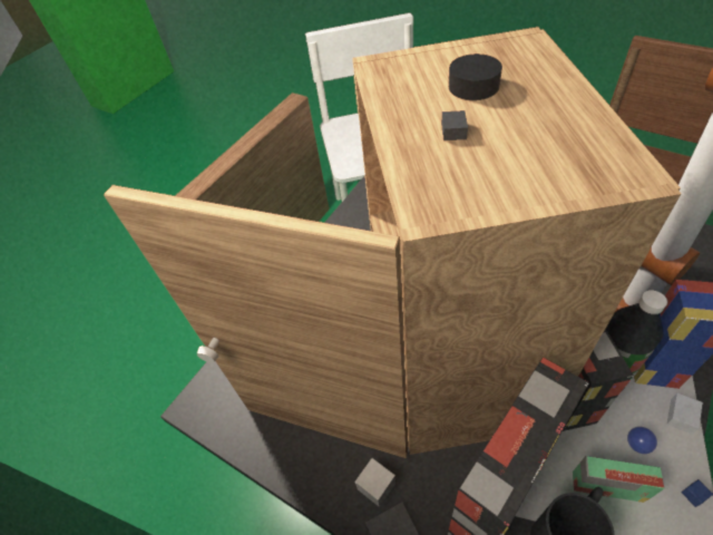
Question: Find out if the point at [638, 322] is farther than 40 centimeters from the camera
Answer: Yep

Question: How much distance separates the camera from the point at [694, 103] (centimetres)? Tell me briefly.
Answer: Looks like 163.9 centimeters.

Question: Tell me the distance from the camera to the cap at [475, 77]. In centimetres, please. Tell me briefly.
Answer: 47.9 centimeters.

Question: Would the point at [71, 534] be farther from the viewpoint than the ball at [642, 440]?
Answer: Nope

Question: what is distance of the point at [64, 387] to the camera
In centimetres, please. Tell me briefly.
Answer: Around 195.0 centimeters.

